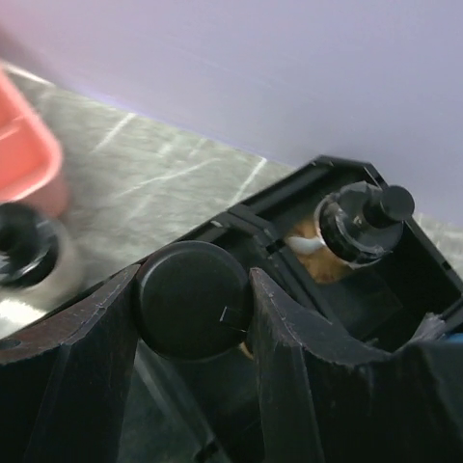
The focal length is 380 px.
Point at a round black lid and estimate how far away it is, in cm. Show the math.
Position in the image: (192, 300)
Endpoints: (193, 240), (193, 360)
Size in pixels = 360 - 240 = 120 px
True size ≈ 4.0 cm
Distance from the camera = focal length * true size / size in pixels = 380 * 4.0 / 120 = 12.7 cm
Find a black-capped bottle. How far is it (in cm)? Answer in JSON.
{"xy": [360, 225], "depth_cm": 26.8}
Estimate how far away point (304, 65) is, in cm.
29.7
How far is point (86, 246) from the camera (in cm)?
35.4
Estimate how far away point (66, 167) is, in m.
0.38
